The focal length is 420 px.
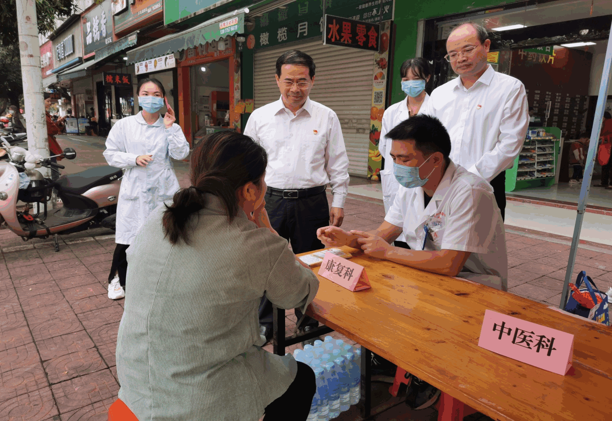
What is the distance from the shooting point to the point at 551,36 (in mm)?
6000

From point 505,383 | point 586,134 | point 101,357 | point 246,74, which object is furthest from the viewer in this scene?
point 246,74

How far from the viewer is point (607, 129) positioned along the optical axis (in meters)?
8.25

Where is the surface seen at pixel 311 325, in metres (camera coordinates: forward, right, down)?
(2.86, 0.03, 0.78)

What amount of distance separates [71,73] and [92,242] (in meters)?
16.2

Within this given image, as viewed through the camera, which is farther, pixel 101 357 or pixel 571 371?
pixel 101 357

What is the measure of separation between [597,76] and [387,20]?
5.59 m

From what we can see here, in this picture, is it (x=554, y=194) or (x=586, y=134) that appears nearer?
(x=554, y=194)

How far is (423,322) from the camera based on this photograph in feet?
4.58

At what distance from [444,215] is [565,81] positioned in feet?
31.6

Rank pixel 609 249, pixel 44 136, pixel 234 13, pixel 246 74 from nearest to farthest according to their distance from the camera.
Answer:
1. pixel 609 249
2. pixel 44 136
3. pixel 234 13
4. pixel 246 74

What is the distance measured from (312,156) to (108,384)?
1.80 meters

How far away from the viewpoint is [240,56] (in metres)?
11.9

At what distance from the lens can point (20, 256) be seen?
441 cm

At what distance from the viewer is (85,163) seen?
10.9 m

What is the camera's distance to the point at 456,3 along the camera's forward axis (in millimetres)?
6617

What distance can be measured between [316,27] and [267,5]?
148 cm

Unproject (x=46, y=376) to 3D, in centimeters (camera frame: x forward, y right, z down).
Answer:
(239, -147, 94)

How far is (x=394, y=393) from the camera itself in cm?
224

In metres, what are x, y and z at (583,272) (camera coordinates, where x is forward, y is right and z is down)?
(2.49, 1.64, 0.37)

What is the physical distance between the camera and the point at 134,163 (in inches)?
126

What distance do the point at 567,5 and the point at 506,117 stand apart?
14.6ft

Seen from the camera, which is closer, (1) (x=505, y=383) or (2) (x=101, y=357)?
(1) (x=505, y=383)
